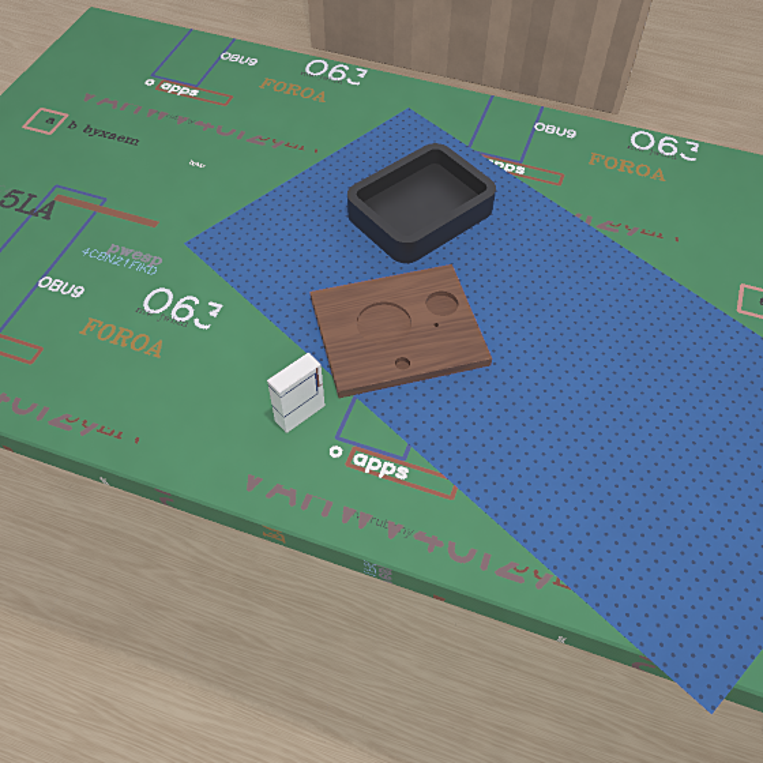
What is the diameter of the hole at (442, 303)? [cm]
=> 3
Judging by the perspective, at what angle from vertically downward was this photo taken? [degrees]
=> 35
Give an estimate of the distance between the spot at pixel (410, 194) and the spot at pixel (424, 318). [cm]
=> 15
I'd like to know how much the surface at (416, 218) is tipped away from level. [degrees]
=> 0
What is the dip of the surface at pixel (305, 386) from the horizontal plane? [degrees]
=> 90
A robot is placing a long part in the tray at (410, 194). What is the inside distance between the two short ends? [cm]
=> 10
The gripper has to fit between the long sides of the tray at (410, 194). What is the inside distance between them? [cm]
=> 7
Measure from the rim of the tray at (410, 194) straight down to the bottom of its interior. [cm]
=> 2
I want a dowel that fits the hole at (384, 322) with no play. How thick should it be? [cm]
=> 5
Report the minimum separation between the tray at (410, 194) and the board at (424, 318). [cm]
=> 2
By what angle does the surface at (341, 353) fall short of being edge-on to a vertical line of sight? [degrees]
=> 90
